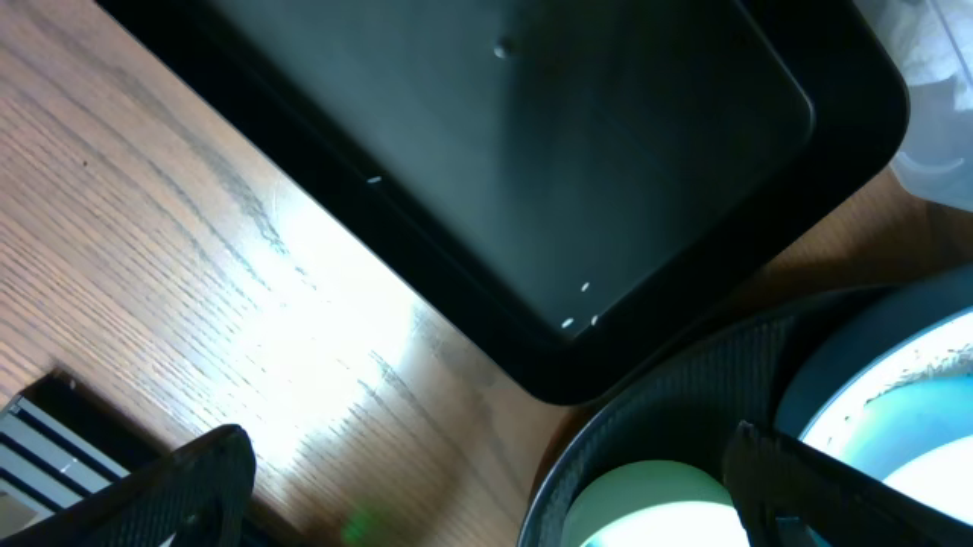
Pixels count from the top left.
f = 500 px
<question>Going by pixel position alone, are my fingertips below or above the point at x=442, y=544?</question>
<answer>above</answer>
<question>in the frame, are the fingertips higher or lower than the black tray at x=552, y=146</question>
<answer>lower</answer>
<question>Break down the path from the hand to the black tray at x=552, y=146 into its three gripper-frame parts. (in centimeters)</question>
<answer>right 2.9, up 2.5, forward 16.0</answer>
